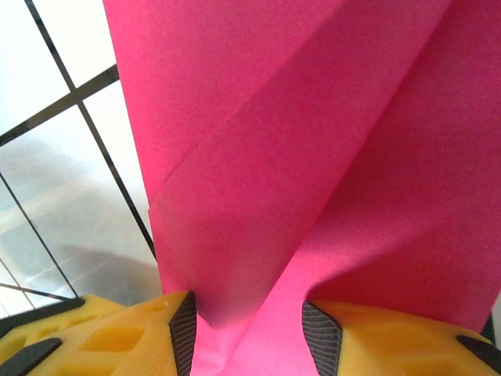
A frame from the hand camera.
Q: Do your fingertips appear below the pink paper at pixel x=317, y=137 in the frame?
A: Yes.
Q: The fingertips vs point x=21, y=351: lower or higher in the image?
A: The fingertips are higher in the image.
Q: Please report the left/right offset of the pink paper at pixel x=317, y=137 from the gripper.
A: For the fingers to line up with the pink paper, the hand should shift 0.4 inches right.
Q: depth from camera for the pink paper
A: Looking through the camera, the pink paper is about 2.3 inches away.
